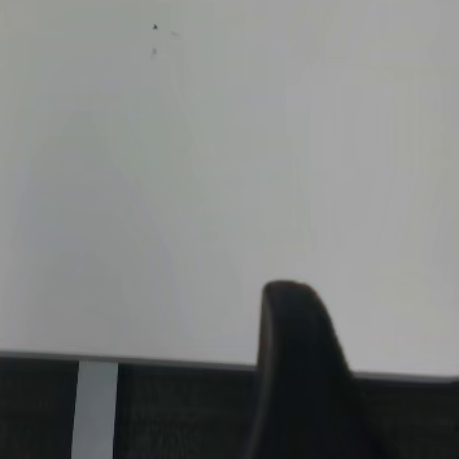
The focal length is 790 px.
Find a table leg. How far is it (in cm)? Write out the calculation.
Pixel: (95, 414)
Endpoints: (75, 409), (114, 412)
Span in the image = √((114 - 75)² + (412 - 409)²) = 39 px
True span ≈ 6.3 cm
Distance = focal length × true span / span in the image = 790 × 6.3 / 39 = 127.6 cm
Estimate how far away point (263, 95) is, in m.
0.539
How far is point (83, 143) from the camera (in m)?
0.532
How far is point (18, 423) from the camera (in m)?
1.305
